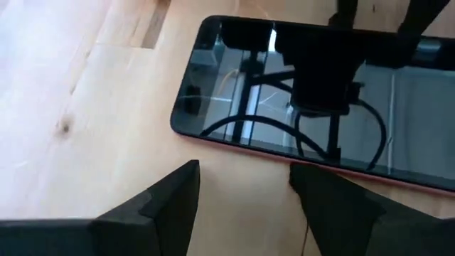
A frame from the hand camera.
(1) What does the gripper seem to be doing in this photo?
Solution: It seems to be approaching an object on a wooden surface, perhaps to pick it up.
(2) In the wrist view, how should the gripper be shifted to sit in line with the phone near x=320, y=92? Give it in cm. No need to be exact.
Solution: Right by 3 centimeters, then up by 3 centimeters.
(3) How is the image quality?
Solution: Somewhat soft and low resolution, with bright light at the left.
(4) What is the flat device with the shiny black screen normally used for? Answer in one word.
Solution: Communication
